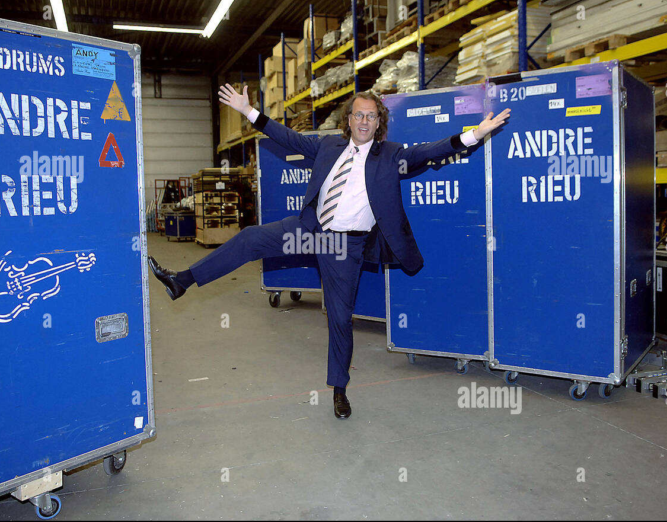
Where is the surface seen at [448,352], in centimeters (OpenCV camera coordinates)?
(94, 75, 480)

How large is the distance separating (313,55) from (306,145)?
27.6ft

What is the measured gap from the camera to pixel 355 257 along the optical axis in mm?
3814

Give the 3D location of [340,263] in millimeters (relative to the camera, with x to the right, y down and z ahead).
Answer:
(45, 20, 3777)

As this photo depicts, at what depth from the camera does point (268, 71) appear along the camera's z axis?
48.2 feet

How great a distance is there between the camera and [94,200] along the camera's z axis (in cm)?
269

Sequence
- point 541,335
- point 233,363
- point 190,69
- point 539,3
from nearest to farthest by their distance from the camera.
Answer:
point 541,335
point 233,363
point 539,3
point 190,69

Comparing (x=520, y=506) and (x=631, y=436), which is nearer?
(x=520, y=506)

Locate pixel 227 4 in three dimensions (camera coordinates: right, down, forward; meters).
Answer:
(-2.20, -5.31, 12.16)

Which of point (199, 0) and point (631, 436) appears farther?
point (199, 0)

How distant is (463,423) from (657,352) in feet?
7.33

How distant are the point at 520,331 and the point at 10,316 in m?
3.38

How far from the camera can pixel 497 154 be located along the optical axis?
438cm

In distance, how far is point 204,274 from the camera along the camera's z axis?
11.8 feet

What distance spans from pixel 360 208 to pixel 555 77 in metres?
1.64

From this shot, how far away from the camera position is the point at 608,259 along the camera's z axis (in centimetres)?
400

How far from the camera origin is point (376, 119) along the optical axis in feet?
12.4

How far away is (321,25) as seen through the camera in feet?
38.2

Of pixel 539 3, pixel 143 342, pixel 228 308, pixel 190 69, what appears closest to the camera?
pixel 143 342

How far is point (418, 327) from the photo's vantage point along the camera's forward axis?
194 inches

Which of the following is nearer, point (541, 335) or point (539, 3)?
point (541, 335)

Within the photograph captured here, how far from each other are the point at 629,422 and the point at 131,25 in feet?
52.3

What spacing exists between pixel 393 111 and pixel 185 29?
12693 millimetres
